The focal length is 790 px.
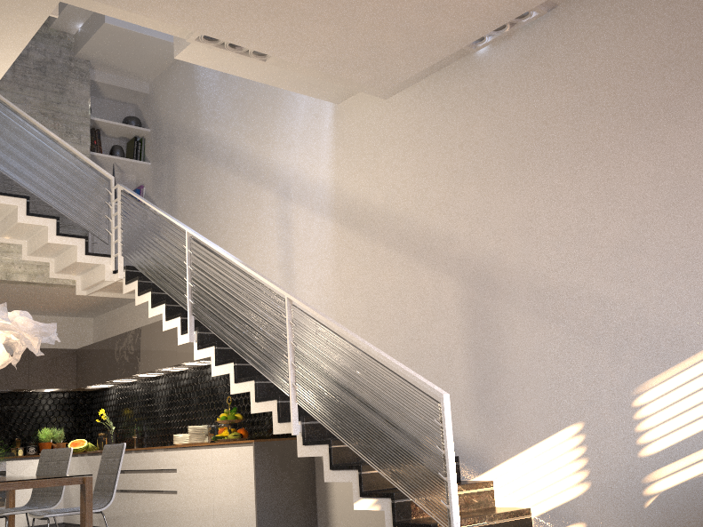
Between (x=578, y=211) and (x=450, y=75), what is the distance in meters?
1.61

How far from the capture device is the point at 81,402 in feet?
34.8

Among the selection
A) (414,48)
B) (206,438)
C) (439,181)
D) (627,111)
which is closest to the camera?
(627,111)

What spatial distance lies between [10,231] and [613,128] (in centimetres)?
615

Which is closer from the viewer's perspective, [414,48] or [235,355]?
[414,48]

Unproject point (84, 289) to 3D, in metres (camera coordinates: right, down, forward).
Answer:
(-2.96, 0.29, 8.74)

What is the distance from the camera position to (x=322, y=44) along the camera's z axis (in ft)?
17.3

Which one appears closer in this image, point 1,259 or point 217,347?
point 217,347

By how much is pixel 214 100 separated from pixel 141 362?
3021mm

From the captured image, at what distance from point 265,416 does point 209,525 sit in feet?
3.64

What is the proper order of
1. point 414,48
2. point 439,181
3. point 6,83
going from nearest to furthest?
1. point 414,48
2. point 439,181
3. point 6,83

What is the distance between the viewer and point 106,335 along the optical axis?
10562mm

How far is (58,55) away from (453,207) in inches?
228

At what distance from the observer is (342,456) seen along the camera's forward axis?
17.1 feet

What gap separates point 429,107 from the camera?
607cm

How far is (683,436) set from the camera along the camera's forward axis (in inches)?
168

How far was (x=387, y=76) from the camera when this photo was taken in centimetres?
580

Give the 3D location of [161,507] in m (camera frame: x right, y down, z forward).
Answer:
(-1.85, 2.38, 7.59)

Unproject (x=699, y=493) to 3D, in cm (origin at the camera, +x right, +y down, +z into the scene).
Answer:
(186, 123, 416)

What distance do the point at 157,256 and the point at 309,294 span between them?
151 centimetres

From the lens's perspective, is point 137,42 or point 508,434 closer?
point 508,434

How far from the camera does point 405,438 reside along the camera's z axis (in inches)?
180

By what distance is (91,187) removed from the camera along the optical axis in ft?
27.0
